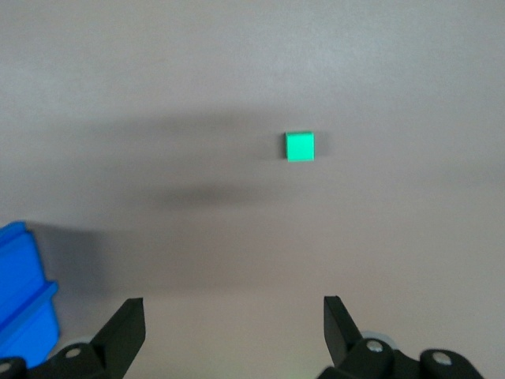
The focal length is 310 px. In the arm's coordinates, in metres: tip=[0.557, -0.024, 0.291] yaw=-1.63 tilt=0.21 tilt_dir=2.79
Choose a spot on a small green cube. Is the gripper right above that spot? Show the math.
Small green cube: pixel (301, 146)
Going straight down, the gripper lands at: (257, 168)
Error right in the picture ~ 0.059 m
Error up in the picture ~ 0.038 m
Picture right, in the arm's axes = (cos(yaw), sin(yaw)) = (cos(-1.63), sin(-1.63)) = (-0.059, -0.998)
Picture up, in the arm's axes = (-sin(yaw), cos(yaw)) = (0.998, -0.059)
Move = error right * picture right + error up * picture up = 0.059 * (-0.059, -0.998) + 0.038 * (0.998, -0.059) = (0.034, -0.061) m
Goal = tip + move = (0.557, -0.024) + (0.034, -0.061) = (0.591, -0.085) m
Length of the move = sqrt(0.034**2 + (-0.061)**2) = 0.070 m
Lined up (within 0.02 m)? 0.070 >= 0.02, so no
